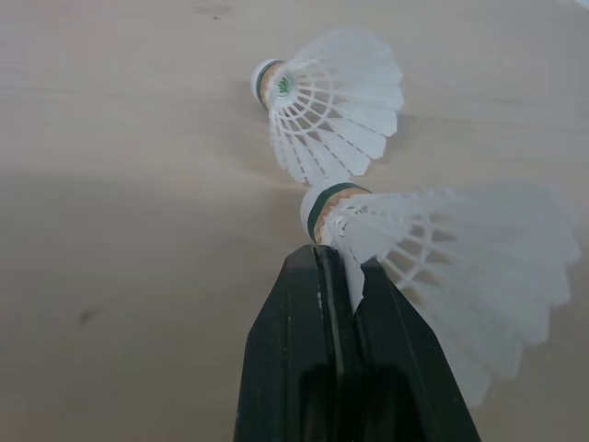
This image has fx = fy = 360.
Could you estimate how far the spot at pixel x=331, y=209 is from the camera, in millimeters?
Roughly 106 mm from the viewpoint.

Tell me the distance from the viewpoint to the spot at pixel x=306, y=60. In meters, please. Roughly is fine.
It's roughly 0.17 m from the lens.

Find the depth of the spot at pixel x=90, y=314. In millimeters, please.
Around 107 mm.

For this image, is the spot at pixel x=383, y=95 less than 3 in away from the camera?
No.

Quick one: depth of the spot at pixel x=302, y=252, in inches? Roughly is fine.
Maybe 3 in.

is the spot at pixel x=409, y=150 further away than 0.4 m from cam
No.

